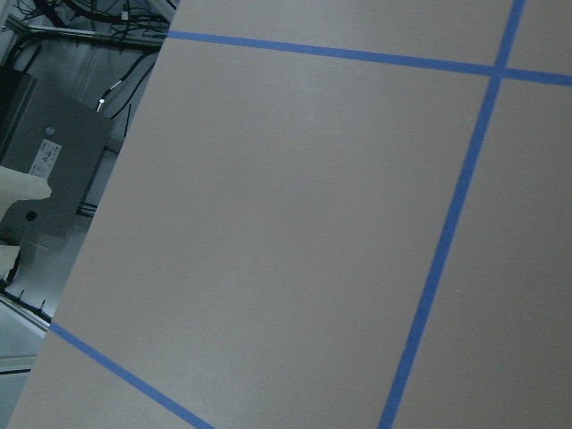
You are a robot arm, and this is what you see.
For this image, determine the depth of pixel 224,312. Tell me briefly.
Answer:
Pixel 224,312 sits about 42.0 cm away.
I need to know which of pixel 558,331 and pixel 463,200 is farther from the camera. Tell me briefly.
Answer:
It's pixel 463,200.
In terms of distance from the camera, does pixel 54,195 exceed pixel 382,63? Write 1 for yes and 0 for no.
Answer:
1
